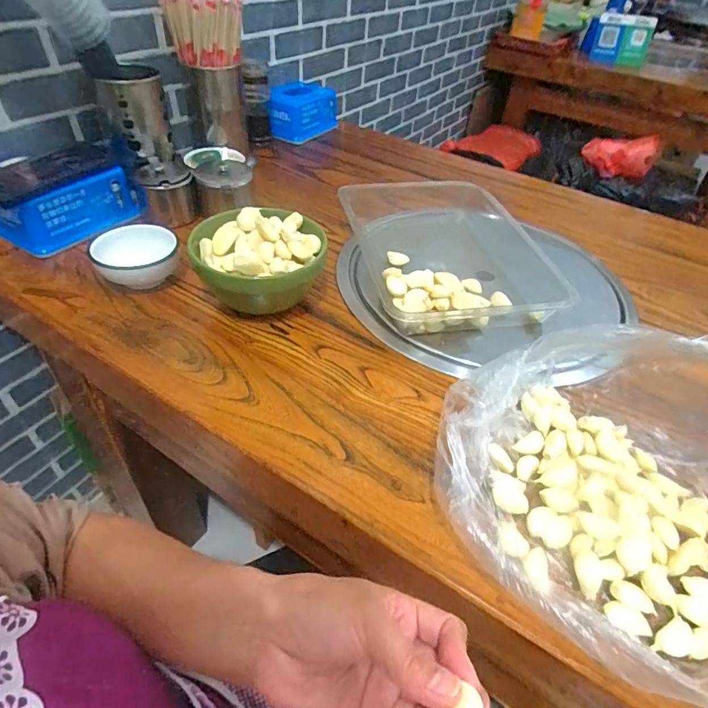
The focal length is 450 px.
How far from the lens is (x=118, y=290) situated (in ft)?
1.780

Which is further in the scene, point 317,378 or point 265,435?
point 317,378

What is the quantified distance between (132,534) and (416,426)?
0.253 metres

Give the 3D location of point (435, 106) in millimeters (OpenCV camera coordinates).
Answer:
(314, -946, 1740)

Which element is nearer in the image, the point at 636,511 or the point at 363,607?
the point at 363,607

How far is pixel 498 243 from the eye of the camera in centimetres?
66.8

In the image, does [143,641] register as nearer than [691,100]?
Yes

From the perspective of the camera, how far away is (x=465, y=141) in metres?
1.882

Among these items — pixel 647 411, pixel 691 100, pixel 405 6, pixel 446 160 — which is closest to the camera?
pixel 647 411

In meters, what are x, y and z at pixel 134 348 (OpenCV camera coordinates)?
(-0.235, -0.006, 0.487)

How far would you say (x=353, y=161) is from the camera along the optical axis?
2.959 feet

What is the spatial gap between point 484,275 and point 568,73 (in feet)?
6.448

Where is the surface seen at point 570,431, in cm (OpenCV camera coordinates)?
(19.6, 7.0, 41.0)

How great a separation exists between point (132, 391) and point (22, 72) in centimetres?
45.3

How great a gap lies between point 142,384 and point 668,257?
771mm

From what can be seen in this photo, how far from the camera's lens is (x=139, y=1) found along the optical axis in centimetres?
67.6

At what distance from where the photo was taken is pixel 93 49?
1.894ft

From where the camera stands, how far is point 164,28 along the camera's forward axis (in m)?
0.719

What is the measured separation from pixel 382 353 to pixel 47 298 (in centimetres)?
39.2

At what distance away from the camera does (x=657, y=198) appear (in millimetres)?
1754

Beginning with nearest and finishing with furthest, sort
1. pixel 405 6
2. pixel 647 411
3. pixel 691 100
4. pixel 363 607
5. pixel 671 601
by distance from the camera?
pixel 363 607
pixel 671 601
pixel 647 411
pixel 405 6
pixel 691 100

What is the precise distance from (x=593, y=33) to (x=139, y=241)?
219.6 centimetres

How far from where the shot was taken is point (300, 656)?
23.6 cm
